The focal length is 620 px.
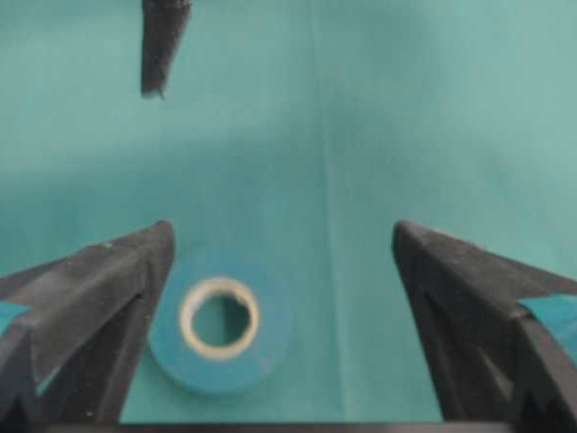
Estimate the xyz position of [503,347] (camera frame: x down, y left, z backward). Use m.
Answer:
(0.021, -0.035, -0.100)

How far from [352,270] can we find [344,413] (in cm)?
7.4

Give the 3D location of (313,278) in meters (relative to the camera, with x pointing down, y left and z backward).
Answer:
(0.033, -0.013, -0.333)

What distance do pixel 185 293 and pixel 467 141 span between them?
18.4 centimetres

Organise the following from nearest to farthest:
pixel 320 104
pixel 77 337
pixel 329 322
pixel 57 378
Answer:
pixel 77 337, pixel 57 378, pixel 329 322, pixel 320 104

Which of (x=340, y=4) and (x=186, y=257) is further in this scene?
(x=340, y=4)

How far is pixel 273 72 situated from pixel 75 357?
10.57 inches

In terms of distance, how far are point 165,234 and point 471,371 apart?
3.15 inches

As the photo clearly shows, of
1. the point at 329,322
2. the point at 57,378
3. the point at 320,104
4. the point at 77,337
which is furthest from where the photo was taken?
the point at 320,104

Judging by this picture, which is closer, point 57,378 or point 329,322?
point 57,378

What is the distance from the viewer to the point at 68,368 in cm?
12.9

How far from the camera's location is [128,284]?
13.2 centimetres

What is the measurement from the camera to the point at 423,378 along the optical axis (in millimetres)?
321

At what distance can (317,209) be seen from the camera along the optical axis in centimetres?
34.5

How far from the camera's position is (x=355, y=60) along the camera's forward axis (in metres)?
0.375

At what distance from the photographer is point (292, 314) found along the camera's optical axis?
1.073ft

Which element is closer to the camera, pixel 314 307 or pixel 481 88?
pixel 314 307

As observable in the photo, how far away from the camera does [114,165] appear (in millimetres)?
346

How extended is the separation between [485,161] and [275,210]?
126mm

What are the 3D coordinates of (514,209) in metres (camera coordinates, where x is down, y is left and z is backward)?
(-0.004, -0.128, -0.351)

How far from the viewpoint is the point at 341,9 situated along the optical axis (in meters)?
0.385

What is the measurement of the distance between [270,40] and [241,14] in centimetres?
2.6

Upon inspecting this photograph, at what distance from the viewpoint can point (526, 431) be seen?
0.092 m
